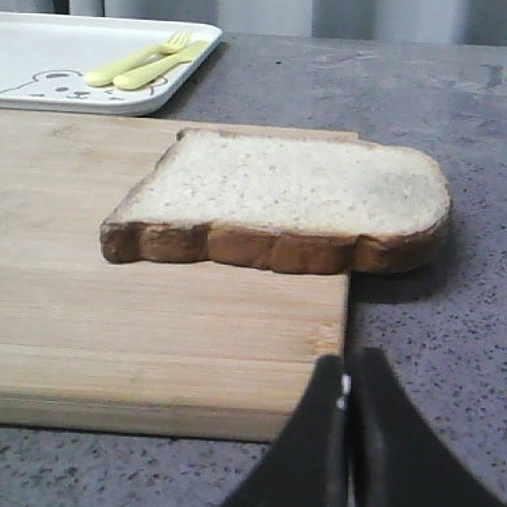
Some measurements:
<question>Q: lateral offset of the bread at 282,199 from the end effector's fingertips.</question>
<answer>It's 31 mm to the left.</answer>
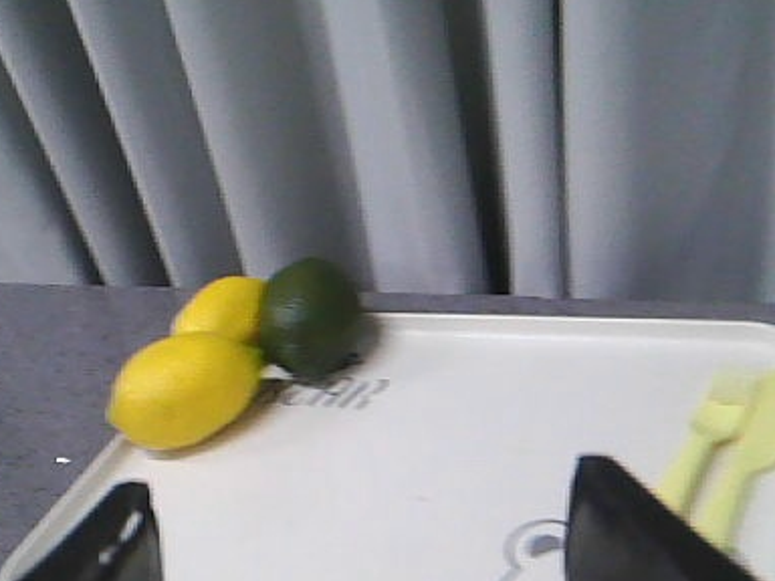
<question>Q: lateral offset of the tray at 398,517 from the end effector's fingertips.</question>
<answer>It's 18 mm to the right.</answer>
